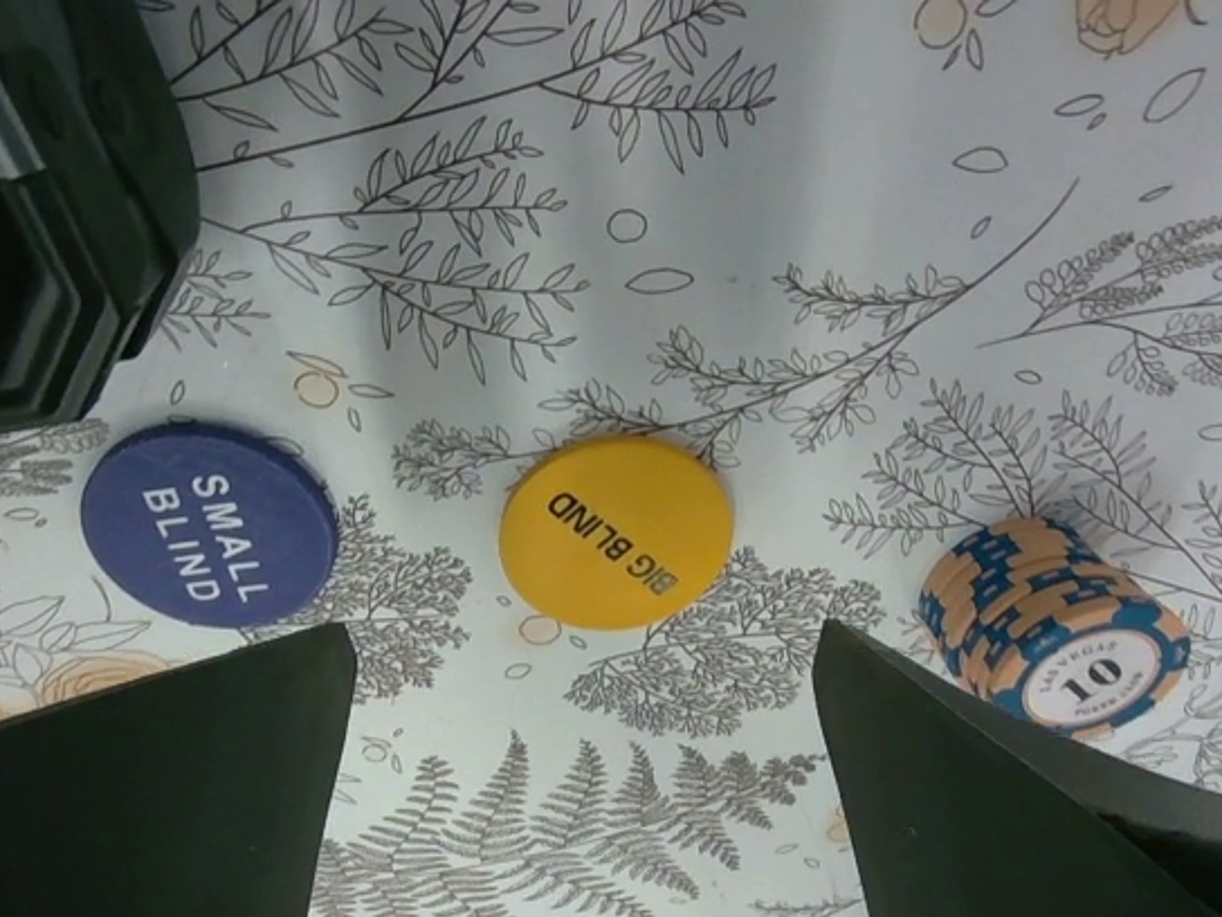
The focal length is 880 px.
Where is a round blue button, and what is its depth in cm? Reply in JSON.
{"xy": [210, 527], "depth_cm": 17.1}
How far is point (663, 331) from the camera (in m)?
0.158
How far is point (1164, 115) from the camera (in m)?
0.142
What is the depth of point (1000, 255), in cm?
15.4
